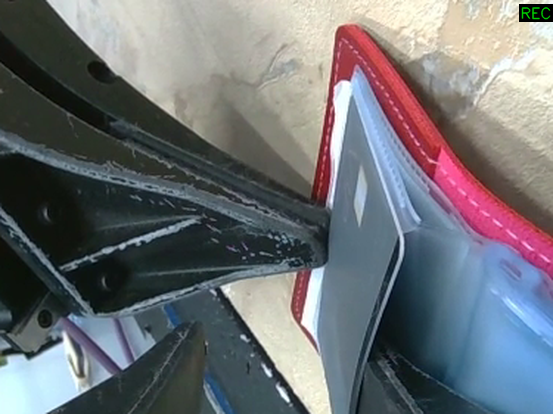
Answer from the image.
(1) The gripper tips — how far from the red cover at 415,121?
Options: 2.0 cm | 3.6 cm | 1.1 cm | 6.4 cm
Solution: 6.4 cm
